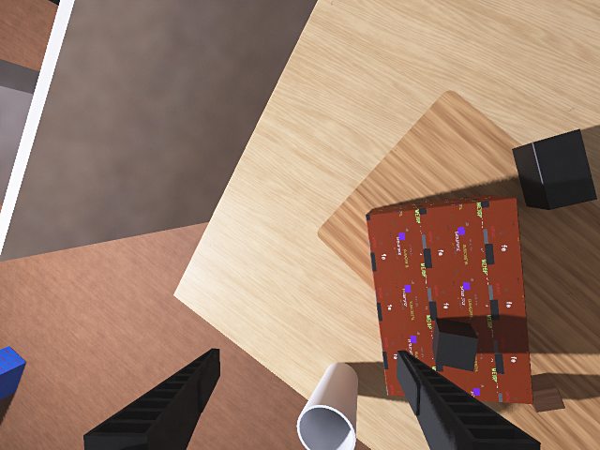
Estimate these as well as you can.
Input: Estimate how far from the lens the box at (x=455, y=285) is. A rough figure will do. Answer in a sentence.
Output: The camera is 312 mm from the box at (x=455, y=285).
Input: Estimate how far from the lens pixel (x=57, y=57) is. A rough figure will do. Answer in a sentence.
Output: The camera is 360 mm from pixel (x=57, y=57).
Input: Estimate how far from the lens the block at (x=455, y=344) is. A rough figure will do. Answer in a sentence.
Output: The camera is 288 mm from the block at (x=455, y=344).
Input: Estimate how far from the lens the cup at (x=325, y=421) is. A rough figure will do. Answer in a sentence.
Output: The camera is 415 mm from the cup at (x=325, y=421).
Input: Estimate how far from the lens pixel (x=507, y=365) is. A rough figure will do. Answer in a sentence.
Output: The camera is 306 mm from pixel (x=507, y=365).
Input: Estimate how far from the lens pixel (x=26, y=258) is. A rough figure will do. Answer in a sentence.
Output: The camera is 1985 mm from pixel (x=26, y=258).
